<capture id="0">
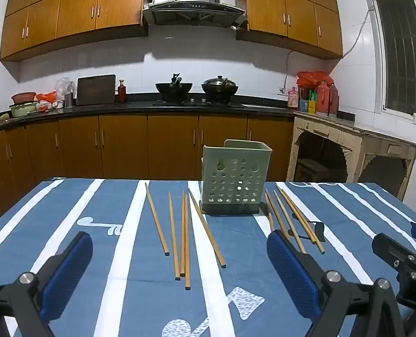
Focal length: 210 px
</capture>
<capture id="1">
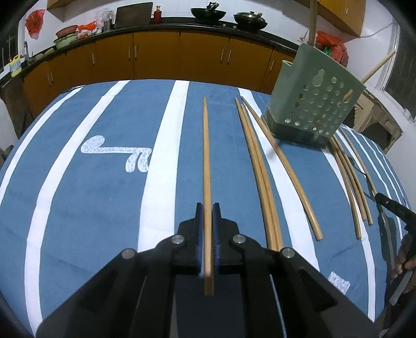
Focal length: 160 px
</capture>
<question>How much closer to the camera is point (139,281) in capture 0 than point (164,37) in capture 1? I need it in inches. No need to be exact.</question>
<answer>25in</answer>
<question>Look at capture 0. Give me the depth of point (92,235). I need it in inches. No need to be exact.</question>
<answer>12in</answer>
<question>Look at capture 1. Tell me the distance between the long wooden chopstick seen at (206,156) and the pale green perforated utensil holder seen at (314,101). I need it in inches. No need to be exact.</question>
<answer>6in</answer>
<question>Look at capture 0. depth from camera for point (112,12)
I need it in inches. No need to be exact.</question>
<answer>50in</answer>
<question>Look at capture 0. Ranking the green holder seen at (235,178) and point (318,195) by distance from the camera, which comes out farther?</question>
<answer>point (318,195)</answer>
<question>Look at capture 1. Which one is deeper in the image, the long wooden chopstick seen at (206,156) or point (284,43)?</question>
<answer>point (284,43)</answer>
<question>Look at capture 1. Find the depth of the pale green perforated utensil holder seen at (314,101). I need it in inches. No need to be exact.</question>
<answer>6in</answer>
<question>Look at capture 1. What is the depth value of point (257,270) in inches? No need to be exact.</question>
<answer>2in</answer>
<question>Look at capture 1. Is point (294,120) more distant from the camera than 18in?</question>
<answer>no</answer>
